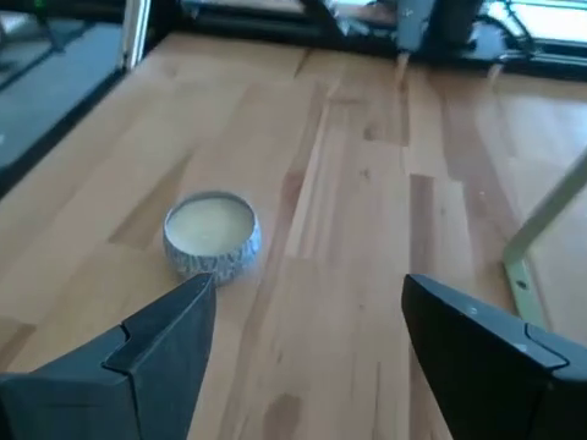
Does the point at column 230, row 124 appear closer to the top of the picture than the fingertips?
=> Yes
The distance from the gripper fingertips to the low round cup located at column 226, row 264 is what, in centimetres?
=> Roughly 13.7 cm
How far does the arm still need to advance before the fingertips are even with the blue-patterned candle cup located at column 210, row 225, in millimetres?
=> Roughly 144 mm
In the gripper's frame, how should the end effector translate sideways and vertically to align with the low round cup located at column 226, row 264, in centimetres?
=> 4.3 cm left / 5.3 cm down
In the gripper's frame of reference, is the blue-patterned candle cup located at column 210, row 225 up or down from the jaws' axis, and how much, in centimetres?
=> 3.8 cm down
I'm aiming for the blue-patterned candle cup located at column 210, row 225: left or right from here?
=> Left
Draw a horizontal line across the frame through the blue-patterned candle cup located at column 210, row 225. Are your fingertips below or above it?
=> Below
